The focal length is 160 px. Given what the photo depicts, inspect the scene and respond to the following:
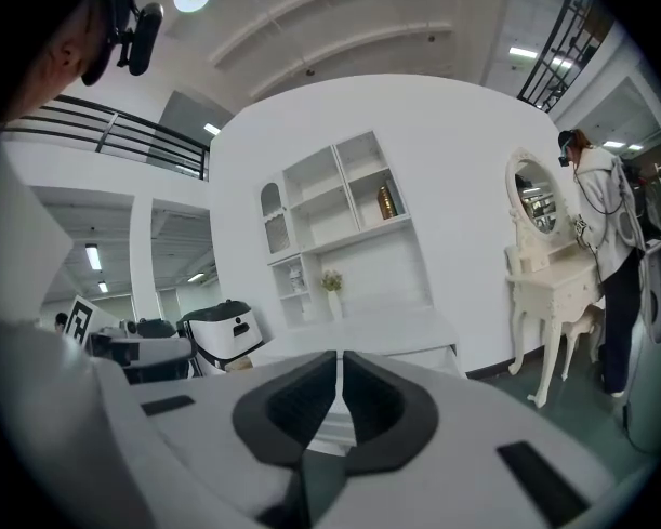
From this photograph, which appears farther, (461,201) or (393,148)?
(393,148)

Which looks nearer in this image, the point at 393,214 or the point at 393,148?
the point at 393,214

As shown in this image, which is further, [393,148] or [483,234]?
[393,148]

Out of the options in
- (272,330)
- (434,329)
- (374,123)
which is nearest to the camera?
(434,329)

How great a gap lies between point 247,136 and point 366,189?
1.821 meters

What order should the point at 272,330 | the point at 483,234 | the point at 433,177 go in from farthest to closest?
1. the point at 272,330
2. the point at 433,177
3. the point at 483,234

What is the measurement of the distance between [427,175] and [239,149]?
7.114 ft

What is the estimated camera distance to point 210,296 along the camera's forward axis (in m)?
5.124

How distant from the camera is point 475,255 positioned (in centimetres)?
87.8

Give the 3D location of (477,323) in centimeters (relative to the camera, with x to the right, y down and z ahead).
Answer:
(102.9, 41.4, 85.8)

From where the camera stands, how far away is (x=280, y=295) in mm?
1167

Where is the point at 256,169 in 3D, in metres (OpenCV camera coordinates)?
(-0.805, -1.034, 1.575)

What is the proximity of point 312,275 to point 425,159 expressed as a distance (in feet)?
3.940

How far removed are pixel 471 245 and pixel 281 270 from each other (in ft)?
4.492

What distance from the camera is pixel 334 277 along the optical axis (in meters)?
1.138

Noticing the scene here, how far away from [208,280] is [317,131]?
19.479 ft

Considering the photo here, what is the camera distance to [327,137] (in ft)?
4.153

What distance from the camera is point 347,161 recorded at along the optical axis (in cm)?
118.5

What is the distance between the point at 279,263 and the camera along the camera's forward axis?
45.66 inches

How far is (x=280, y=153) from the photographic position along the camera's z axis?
145.2 centimetres

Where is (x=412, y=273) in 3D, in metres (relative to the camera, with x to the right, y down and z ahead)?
(0.566, 0.058, 1.047)

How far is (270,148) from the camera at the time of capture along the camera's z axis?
1.506 metres

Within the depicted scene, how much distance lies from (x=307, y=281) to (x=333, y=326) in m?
0.336
